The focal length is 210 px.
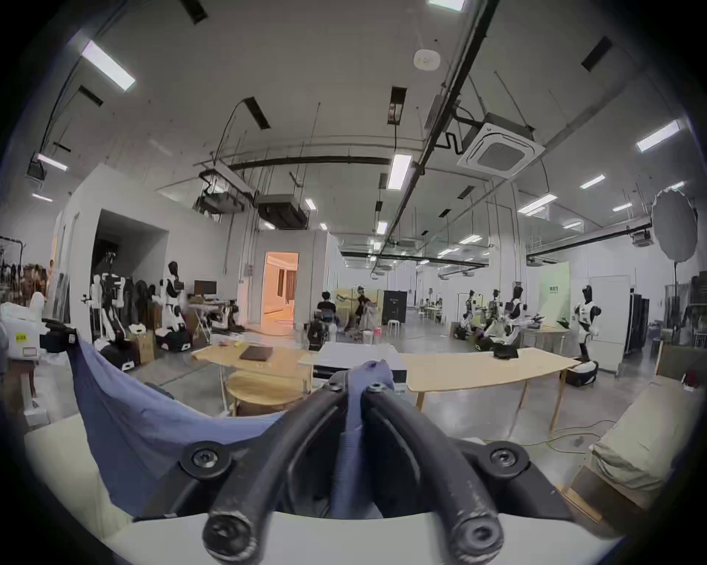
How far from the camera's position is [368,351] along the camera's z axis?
59.94 inches

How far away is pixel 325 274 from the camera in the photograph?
633.7 centimetres

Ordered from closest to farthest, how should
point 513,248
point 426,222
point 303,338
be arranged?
point 303,338 → point 513,248 → point 426,222

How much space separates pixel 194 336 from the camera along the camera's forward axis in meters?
3.533

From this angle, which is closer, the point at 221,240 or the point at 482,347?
the point at 482,347

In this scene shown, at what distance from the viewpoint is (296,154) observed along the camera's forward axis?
4962 mm

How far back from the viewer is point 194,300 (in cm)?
397.5

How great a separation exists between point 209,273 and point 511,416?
690.2 cm

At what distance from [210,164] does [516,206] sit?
29.185ft

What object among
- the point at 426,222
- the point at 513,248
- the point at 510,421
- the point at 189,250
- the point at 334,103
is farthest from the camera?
the point at 426,222

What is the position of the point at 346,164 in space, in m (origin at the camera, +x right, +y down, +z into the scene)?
(-0.230, -3.708, 5.927)

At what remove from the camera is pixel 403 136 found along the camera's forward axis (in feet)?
14.396

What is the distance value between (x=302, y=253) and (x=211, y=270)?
2785 mm

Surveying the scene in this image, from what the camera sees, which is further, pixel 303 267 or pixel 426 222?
pixel 426 222

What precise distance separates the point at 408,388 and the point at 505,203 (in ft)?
22.316

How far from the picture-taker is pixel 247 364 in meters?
1.294

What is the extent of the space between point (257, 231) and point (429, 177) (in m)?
5.899

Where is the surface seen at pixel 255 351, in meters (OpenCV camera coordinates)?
(-0.797, 0.558, 1.524)

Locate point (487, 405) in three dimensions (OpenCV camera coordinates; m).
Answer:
(1.642, 1.500, 1.934)

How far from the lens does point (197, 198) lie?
14.513ft

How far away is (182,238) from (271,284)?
312.0 cm

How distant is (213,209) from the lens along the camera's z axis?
485.3 centimetres

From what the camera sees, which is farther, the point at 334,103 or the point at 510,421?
the point at 334,103
